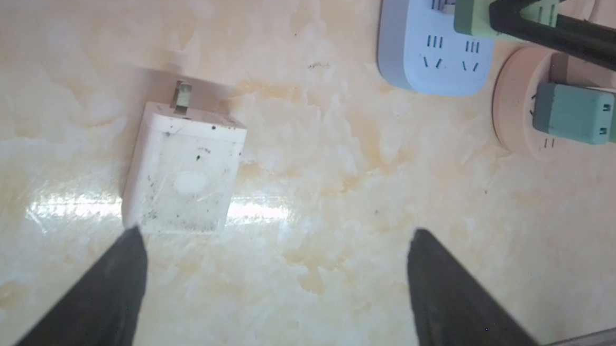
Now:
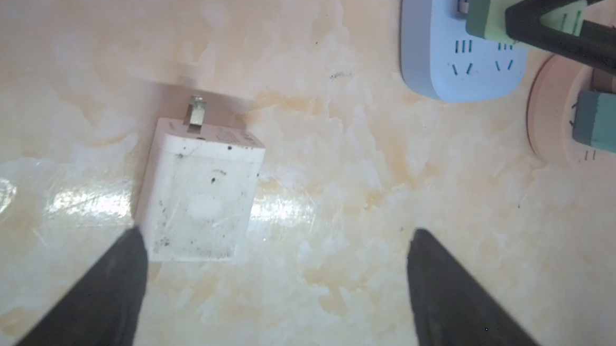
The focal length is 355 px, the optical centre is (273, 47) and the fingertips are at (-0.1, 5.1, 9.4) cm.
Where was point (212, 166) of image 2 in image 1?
[197, 144]
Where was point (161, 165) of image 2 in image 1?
[149, 143]
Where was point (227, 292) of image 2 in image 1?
[211, 270]
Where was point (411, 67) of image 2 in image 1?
[386, 59]
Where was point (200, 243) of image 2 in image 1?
[186, 217]
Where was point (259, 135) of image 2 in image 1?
[242, 119]
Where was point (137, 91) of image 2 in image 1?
[126, 76]
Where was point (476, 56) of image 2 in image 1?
[445, 52]
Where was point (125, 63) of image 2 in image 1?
[115, 49]
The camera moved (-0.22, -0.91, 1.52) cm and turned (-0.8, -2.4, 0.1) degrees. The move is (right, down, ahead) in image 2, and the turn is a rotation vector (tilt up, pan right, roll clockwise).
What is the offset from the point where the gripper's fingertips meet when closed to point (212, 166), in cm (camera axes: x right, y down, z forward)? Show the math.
Same point in image 1: (197, 144)
Lens distortion: small
Corrected for the turn = (197, 144) rotated by (0.8, 2.4, -0.1) degrees = (213, 138)
Parallax in y = 138 - 166 = -28 px
Pixels from centre = 138 - 47 = 91 px
Depth = (focal length * move down - pixels from centre * move ahead) / parallax = (355 * (-0.91) - 91 * 1.52) / (-28) = (-323.05 - 138.32) / (-28) = -461.37 / (-28) = 16.5 cm
Right of the camera: about -2.8 cm
Down from the camera: about 5.1 cm
Offset = (right, down, depth) - fingertips = (-2.8, 5.1, 16.5) - (-0.1, 5.1, 9.4) = (-2.7, 0.0, 7.1) cm
If I closed now, would that point be between the fingertips? no
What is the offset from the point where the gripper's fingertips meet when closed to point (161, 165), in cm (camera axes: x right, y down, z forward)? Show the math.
Same point in image 1: (149, 143)
Lens distortion: small
Corrected for the turn = (149, 143) rotated by (0.8, 2.4, -0.1) degrees = (166, 137)
Parallax in y = 137 - 165 = -28 px
Pixels from centre = 137 - 47 = 90 px
Depth = (focal length * move down - pixels from centre * move ahead) / parallax = (355 * (-0.91) - 90 * 1.52) / (-28) = (-323.05 - 136.8) / (-28) = -459.85 / (-28) = 16.4 cm
Right of the camera: about -5.2 cm
Down from the camera: about 5.1 cm
Offset = (right, down, depth) - fingertips = (-5.2, 5.1, 16.4) - (-0.1, 5.1, 9.4) = (-5.1, 0.0, 7.0) cm
If I closed now, would that point be between the fingertips? no
